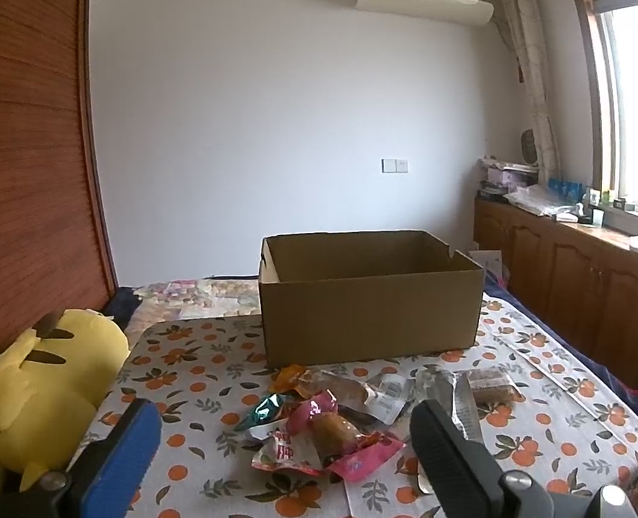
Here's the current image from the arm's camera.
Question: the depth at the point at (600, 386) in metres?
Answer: 0.38

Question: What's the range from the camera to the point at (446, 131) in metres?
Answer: 2.23

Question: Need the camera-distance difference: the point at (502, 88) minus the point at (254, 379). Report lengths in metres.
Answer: 1.72

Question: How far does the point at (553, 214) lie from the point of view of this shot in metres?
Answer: 1.61

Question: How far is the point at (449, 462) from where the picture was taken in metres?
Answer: 0.08

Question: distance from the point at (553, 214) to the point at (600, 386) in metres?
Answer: 1.53

